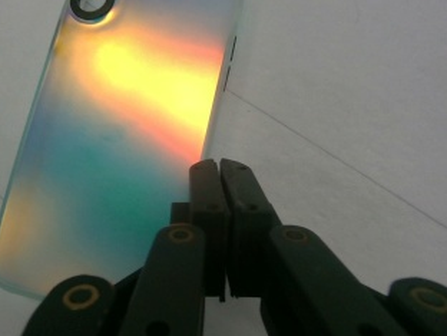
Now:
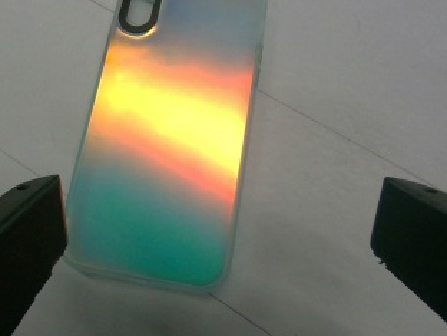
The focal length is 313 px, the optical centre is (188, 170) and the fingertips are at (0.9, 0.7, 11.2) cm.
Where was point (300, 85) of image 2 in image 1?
[279, 86]
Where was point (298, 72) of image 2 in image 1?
[278, 70]
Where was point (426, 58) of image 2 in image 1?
[438, 56]
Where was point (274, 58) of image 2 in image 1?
[251, 54]
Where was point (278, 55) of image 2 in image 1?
[255, 48]
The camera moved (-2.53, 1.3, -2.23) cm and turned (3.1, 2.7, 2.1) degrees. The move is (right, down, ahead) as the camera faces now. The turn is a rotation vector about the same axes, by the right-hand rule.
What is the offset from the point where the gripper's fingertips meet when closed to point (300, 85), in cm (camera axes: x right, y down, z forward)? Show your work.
In image 1: (279, 86)
Lens distortion: small
With the camera's turn undone = (279, 86) rotated by (-3.1, -2.7, -2.1) degrees = (259, 102)
Disparity in x = 259 - 300 = -41 px
Pixels from centre = 259 - 188 = 71 px
Depth = (focal length * move right - pixels from centre * move ahead) / disparity = (313 * (-2.53) - 71 * (-2.23)) / (-41) = (-791.89 - (-158.33)) / (-41) = -633.56 / (-41) = 15.5 cm
Right of the camera = (x - centre x) * depth / focal length = (300 - 188) * 15.5 / 313 = 5.5 cm
Down from the camera = (y - centre y) * depth / focal length = (85 - 170) * 15.5 / 313 = -4.2 cm
From the fingertips = (right, down, depth) - fingertips = (5.5, -4.2, 15.5) - (0.9, 0.7, 11.2) = (4.6, -4.9, 4.3) cm
Would closing now pinch that exact spot? no
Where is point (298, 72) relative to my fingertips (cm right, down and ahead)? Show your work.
In image 1: (278, 70)
Lens distortion: small
With the camera's turn undone = (278, 70) rotated by (-3.1, -2.7, -2.1) degrees = (258, 87)
Disparity in x = 258 - 298 = -40 px
Pixels from centre = 258 - 188 = 70 px
Depth = (focal length * move right - pixels from centre * move ahead) / disparity = (313 * (-2.53) - 70 * (-2.23)) / (-40) = (-791.89 - (-156.1)) / (-40) = -635.79 / (-40) = 15.9 cm
Right of the camera = (x - centre x) * depth / focal length = (298 - 188) * 15.9 / 313 = 5.6 cm
Down from the camera = (y - centre y) * depth / focal length = (72 - 170) * 15.9 / 313 = -5.0 cm
From the fingertips = (right, down, depth) - fingertips = (5.6, -5.0, 15.9) - (0.9, 0.7, 11.2) = (4.7, -5.7, 4.7) cm
Would closing now pinch that exact spot? no
